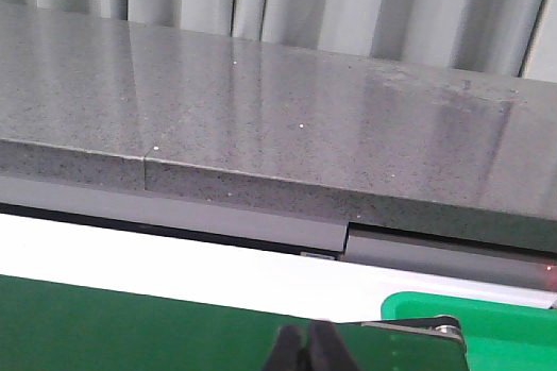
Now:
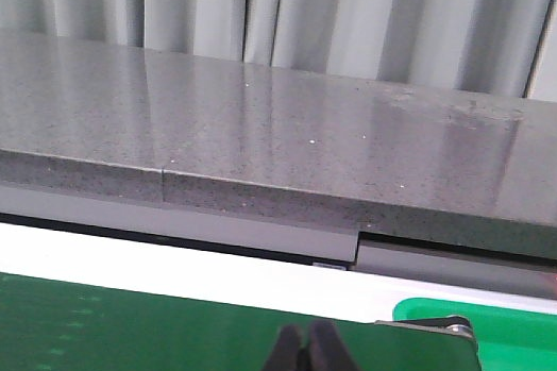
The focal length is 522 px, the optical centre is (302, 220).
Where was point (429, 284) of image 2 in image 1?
[419, 275]
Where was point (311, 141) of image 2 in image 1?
[301, 125]
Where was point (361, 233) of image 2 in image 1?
[351, 223]
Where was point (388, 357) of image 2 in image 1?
[375, 361]
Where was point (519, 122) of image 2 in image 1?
[513, 104]
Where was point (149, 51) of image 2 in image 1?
[133, 25]
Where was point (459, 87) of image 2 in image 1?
[454, 65]
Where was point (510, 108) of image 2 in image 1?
[505, 89]
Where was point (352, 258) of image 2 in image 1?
[340, 248]
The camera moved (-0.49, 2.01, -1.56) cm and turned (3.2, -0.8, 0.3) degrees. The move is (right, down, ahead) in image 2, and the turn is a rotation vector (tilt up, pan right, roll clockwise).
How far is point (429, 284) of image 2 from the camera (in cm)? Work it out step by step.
Match in image 1: (419, 275)
Lens distortion: small
Without the rotation = (419, 275) rotated by (-3.2, 0.8, -0.3) degrees = (428, 304)
Shift in y = 304 − 284 = 20 px
Pixels from centre = 304 − 220 = 84 px
Depth = (focal length × move down − pixels from centre × move ahead) ÷ shift = (522 × 2.01 − 84 × (-1.56)) ÷ 20 = (1049.22 − (-131.04)) ÷ 20 = 1180.26 ÷ 20 = 59.0 cm
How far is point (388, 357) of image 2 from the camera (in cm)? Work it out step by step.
Match in image 1: (375, 361)
Lens distortion: small
Without the rotation = (375, 361) rotated by (-3.2, 0.8, -0.3) degrees = (385, 393)
Shift in y = 393 − 357 = 36 px
Pixels from centre = 393 − 220 = 173 px
Depth = (focal length × move down − pixels from centre × move ahead) ÷ shift = (522 × 2.01 − 173 × (-1.56)) ÷ 36 = (1049.22 − (-269.88)) ÷ 36 = 1319.1 ÷ 36 = 36.6 cm
